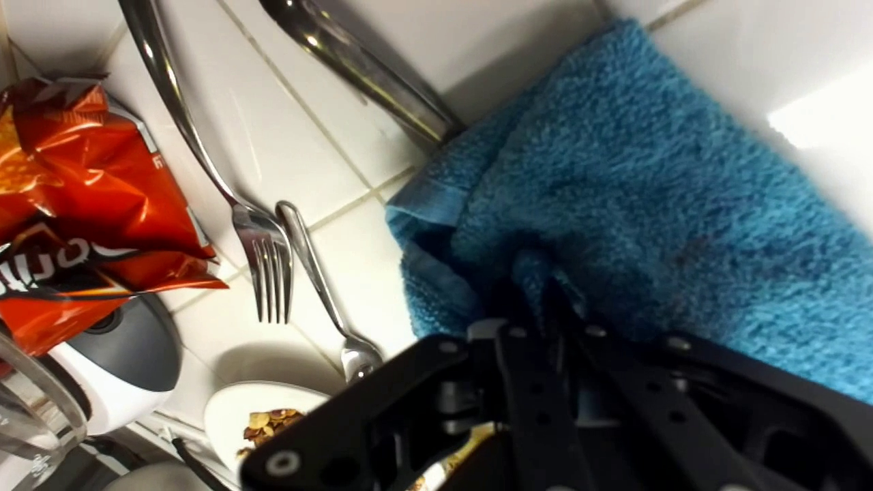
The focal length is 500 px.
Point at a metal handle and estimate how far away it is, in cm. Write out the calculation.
Location: (365, 74)
Edges: (347, 82), (370, 53)
Apparent size = √((370 - 347)² + (82 - 53)²) = 37 px
Physical size ≈ 1.3 cm
Depth = focal length × physical size / apparent size = 500 × 1.3 / 37 = 17.6 cm
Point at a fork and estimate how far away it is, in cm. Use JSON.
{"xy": [258, 231], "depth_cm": 24.6}
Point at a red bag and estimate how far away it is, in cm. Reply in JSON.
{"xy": [102, 198], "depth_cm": 23.2}
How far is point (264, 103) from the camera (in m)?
0.206
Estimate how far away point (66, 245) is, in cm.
23.4
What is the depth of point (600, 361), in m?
0.111
